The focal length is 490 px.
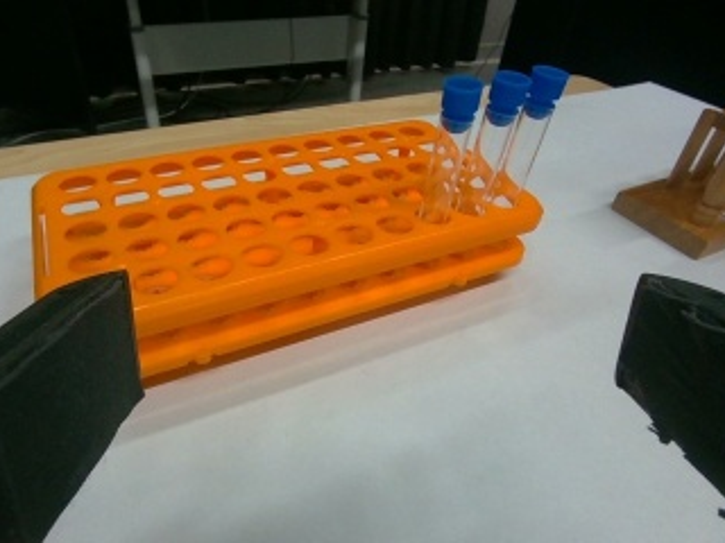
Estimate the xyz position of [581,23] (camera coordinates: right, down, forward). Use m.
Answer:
(0.559, -0.637, 1.293)

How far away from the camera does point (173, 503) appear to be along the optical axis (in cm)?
17.4

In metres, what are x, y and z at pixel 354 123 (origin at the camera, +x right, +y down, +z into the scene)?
(-0.009, -0.150, 0.498)

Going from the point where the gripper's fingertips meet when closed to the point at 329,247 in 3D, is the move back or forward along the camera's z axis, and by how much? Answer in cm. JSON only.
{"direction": "forward", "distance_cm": 10.8}

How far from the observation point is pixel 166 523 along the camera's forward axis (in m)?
0.168

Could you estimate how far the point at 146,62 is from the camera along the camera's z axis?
1.481 m

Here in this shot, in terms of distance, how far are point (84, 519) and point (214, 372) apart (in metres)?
0.075

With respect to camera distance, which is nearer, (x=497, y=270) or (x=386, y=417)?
(x=386, y=417)

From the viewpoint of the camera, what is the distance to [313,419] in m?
0.207

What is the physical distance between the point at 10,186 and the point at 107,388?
327 millimetres

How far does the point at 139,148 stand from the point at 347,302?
0.285 metres

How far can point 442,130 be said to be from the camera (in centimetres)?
21.7

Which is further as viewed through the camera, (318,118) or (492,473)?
(318,118)

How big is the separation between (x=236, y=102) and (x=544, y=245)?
1915 millimetres

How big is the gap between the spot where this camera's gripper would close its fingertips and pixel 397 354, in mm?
132

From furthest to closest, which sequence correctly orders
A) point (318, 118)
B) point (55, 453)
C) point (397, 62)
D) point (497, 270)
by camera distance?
1. point (397, 62)
2. point (318, 118)
3. point (497, 270)
4. point (55, 453)

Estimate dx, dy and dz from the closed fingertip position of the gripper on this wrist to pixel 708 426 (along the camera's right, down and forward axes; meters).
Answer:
(0.046, 0.014, -0.042)

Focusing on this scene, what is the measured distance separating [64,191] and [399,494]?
0.212m

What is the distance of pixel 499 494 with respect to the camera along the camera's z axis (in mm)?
191

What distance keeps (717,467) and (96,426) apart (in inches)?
3.47

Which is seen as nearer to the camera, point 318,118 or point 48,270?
point 48,270

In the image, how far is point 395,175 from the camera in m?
0.286

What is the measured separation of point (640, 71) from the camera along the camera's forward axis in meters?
1.188

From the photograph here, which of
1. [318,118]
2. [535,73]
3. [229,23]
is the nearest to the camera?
[535,73]

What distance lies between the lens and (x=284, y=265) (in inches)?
8.23

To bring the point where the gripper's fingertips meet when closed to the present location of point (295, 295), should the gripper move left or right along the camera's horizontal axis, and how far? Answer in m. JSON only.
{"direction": "left", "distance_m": 0.031}

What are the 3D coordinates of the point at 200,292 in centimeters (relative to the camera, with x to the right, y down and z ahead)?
(-6.5, 0.9, 19.3)
